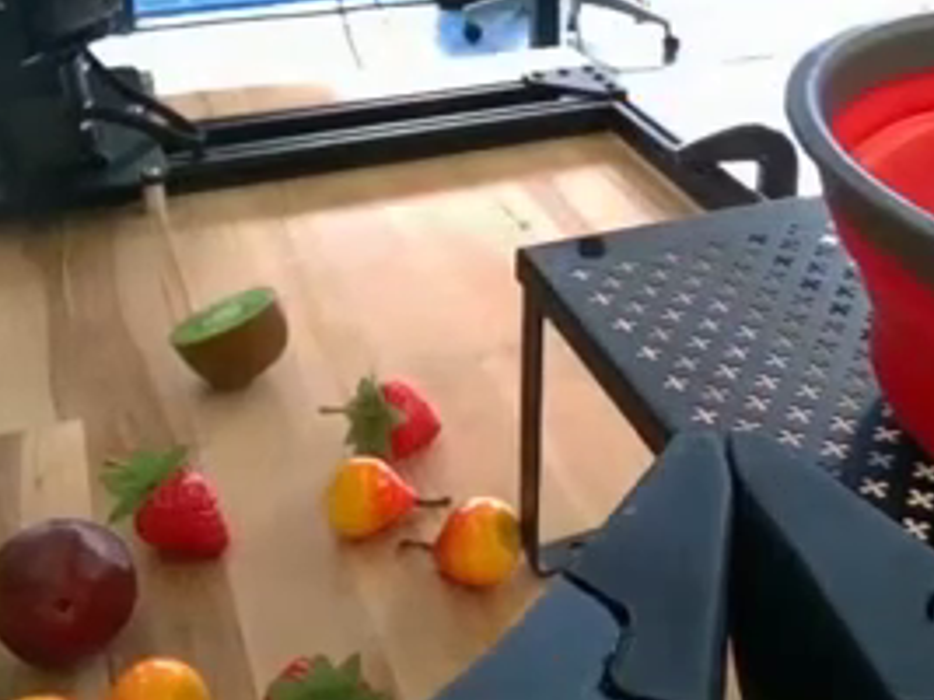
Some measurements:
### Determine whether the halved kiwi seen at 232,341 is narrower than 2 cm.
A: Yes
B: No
B

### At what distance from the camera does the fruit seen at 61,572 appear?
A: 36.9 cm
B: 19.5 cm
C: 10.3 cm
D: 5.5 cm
A

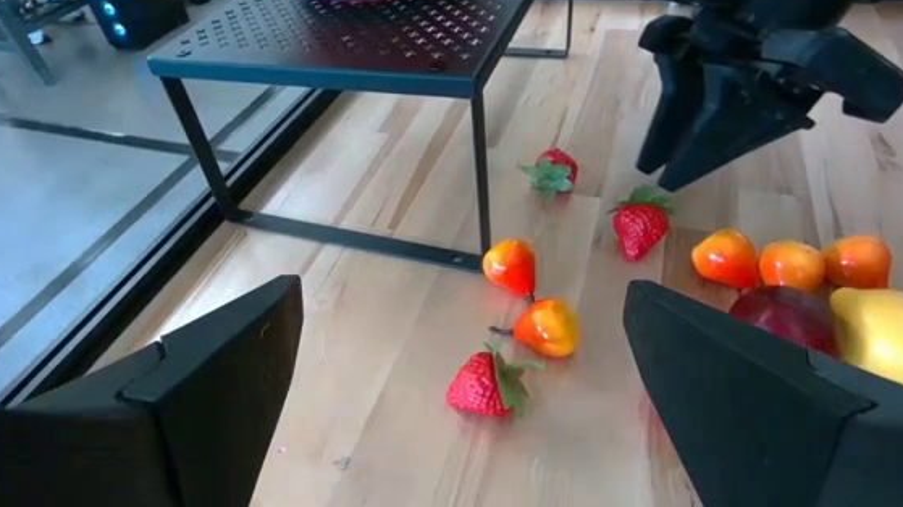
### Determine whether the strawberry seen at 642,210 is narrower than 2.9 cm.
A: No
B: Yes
A

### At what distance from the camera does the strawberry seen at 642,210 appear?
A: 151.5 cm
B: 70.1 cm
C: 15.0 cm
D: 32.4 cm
D

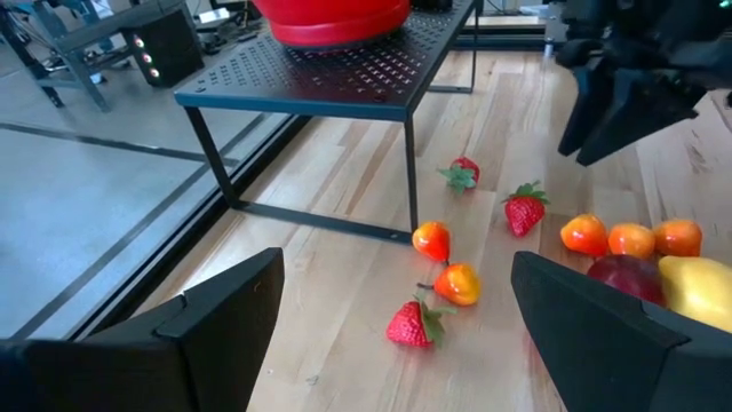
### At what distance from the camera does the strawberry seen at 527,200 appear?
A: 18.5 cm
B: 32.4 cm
B

